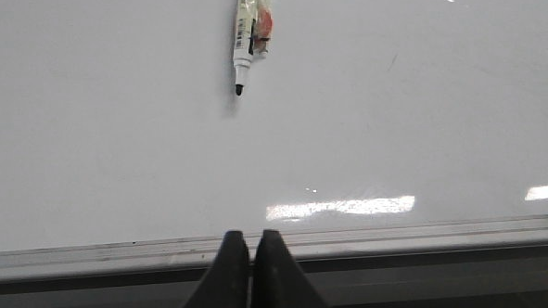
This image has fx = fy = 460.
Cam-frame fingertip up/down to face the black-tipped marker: up
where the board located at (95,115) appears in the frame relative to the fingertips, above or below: above
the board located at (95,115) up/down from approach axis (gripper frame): down: 35 mm
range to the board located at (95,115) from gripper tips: 256 mm
